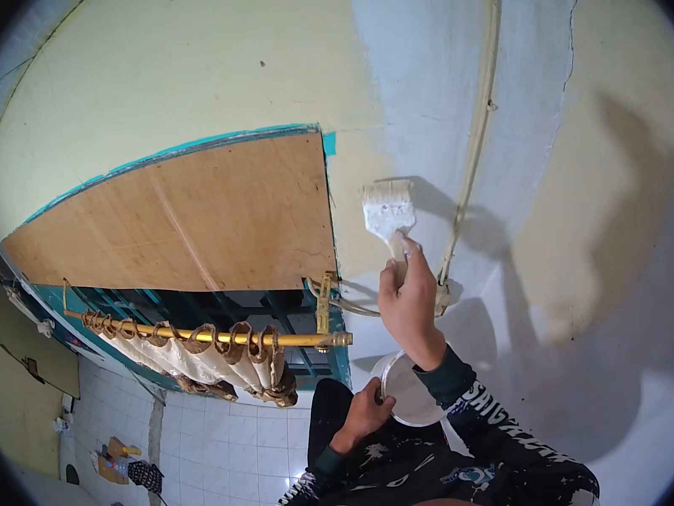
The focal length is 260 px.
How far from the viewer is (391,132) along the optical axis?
348mm

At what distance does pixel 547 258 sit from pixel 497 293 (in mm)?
215

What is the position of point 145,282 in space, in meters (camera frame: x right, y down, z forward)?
(-0.573, 0.087, 0.613)

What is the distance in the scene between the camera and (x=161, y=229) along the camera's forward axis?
1.571 feet

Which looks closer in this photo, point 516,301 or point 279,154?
point 279,154

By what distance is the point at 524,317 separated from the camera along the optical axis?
1.519ft

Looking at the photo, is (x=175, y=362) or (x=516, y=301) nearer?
(x=516, y=301)

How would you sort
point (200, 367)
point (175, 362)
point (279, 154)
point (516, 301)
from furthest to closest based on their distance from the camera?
point (200, 367)
point (175, 362)
point (516, 301)
point (279, 154)

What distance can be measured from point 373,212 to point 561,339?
431 millimetres

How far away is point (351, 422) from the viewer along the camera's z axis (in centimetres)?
40.3

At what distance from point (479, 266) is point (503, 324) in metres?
0.171

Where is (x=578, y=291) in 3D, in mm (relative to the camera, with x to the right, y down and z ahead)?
(417, 68, 296)

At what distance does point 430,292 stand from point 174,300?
3.588 feet

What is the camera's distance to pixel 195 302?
94.9 centimetres

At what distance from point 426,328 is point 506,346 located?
0.414 meters

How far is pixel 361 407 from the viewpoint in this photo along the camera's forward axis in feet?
1.366

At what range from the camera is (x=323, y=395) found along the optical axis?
0.744 meters

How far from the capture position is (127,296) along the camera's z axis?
2.847 ft

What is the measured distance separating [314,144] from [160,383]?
2973 mm

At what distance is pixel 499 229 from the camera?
1.588ft

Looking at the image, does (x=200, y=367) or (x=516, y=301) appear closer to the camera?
(x=516, y=301)

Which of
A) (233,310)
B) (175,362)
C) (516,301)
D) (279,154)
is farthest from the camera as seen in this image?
(233,310)

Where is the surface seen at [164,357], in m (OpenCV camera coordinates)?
(-0.559, 0.335, 0.651)
